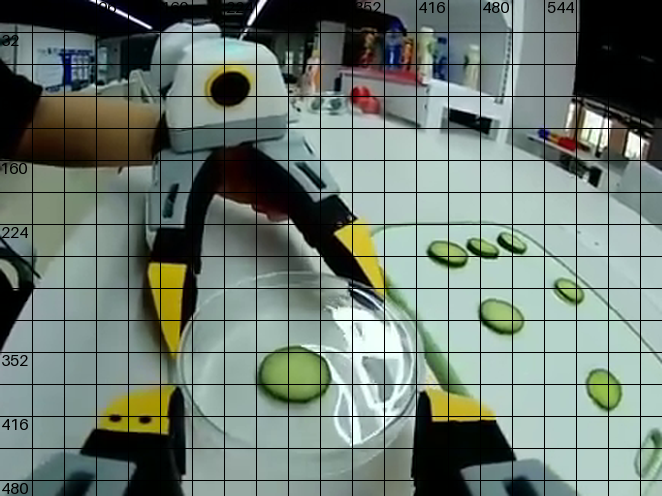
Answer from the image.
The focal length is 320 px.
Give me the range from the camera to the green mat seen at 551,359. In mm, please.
156 millimeters

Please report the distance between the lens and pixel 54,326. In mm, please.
132 millimeters

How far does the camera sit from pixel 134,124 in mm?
270 millimeters

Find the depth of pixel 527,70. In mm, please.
2063 millimeters

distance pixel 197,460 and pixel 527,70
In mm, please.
3081 millimeters

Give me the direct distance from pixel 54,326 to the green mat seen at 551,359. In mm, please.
301 millimeters

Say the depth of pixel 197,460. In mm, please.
98 millimeters

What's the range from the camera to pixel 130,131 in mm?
270 millimeters

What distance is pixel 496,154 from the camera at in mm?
792 millimeters

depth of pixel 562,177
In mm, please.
736 millimeters

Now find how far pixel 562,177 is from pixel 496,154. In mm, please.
220 millimeters

